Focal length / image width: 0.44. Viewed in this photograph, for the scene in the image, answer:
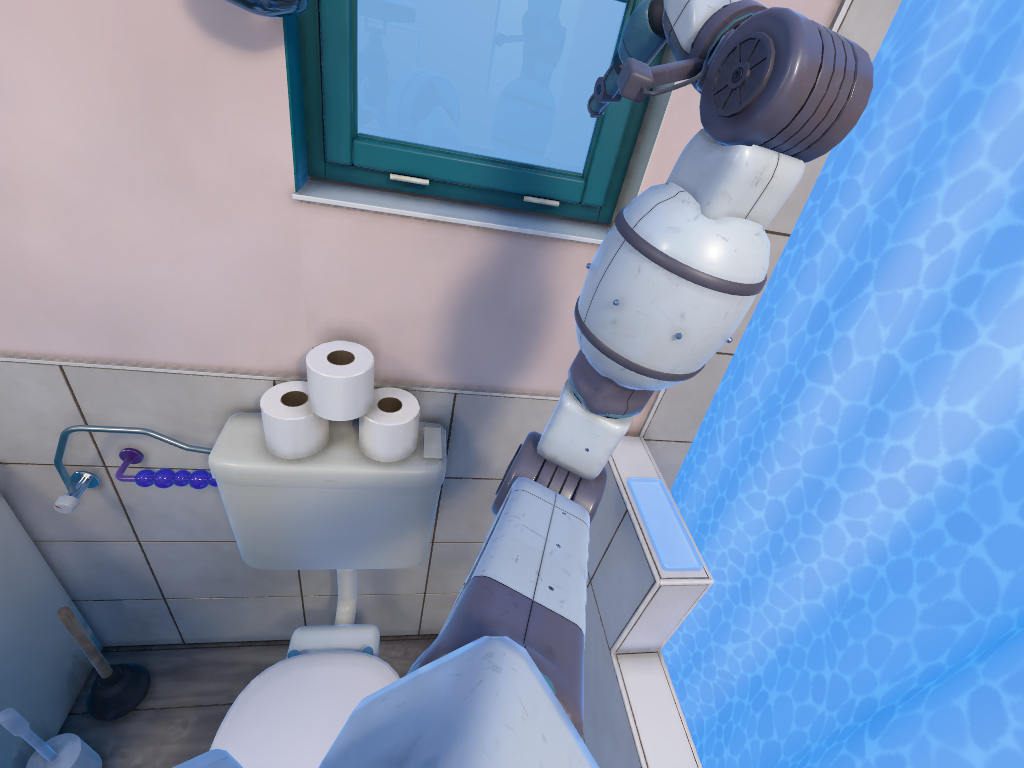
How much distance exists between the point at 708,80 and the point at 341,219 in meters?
0.556

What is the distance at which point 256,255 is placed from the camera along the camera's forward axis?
741mm

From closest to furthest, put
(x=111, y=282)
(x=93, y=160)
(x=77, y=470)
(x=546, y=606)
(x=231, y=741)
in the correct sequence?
(x=546, y=606) → (x=93, y=160) → (x=111, y=282) → (x=231, y=741) → (x=77, y=470)

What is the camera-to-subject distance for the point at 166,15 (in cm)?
56.0

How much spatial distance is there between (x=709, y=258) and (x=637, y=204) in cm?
7.8

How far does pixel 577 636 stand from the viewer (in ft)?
0.986

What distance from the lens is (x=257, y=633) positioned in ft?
4.577

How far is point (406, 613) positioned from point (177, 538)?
2.161 feet

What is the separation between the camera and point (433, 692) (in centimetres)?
21.6

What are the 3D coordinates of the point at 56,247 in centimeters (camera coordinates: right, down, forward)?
(-67.2, -20.1, 69.8)

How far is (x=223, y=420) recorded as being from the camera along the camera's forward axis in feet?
3.001

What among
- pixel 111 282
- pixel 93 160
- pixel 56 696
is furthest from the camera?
pixel 56 696

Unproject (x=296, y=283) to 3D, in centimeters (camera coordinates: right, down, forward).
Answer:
(-35.4, -16.5, 77.7)

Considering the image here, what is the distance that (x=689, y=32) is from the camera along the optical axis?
0.372 meters

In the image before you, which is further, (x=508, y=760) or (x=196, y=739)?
(x=196, y=739)

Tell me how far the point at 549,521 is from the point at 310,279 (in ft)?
1.926

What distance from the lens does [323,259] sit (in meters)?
0.758

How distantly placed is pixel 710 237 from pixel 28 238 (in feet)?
3.010

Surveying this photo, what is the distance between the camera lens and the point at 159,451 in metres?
0.940

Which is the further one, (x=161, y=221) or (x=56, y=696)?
(x=56, y=696)

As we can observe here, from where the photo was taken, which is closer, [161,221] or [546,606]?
[546,606]

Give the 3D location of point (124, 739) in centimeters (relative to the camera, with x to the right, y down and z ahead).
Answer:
(-97.4, 89.3, 118.8)

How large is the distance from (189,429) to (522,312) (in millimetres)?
683
